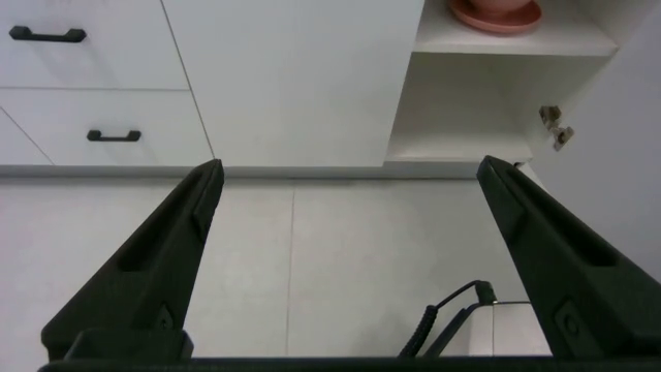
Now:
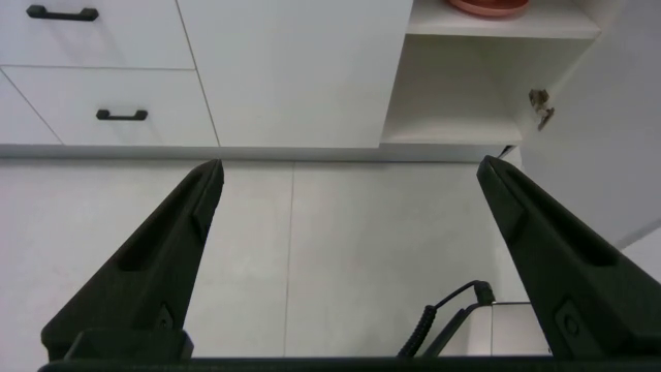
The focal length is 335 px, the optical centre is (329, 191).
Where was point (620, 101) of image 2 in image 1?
[640, 123]
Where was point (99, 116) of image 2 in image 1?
[90, 137]
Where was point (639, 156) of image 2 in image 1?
out of view
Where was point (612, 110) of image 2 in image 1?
[632, 131]
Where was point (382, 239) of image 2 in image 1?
[387, 262]
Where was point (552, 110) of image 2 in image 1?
[568, 129]
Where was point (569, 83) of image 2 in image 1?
[583, 100]
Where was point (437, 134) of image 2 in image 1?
[443, 152]
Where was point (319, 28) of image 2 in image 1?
[321, 47]
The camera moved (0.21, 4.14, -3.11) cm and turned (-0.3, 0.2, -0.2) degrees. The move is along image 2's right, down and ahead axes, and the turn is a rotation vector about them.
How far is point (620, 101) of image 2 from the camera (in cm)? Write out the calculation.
Match in image 1: (640, 123)
Lens distortion: small
Corrected for the turn = (640, 123) rotated by (0.3, -0.2, 0.2) degrees = (638, 122)
Shift in y = 122 - 101 = 21 px
Pixels from centre = 122 - 191 = -69 px
Depth = (focal length × move down - pixels from centre × move ahead) / shift = (335 × 4.14 - (-69) × (-3.11)) / 21 = (1386.9 - 214.59) / 21 = 1172.31 / 21 = 55.8 cm
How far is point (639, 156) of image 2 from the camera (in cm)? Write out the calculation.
Match in image 1: out of view, so can't triangulate
Estimated depth ≈ 53.1 cm
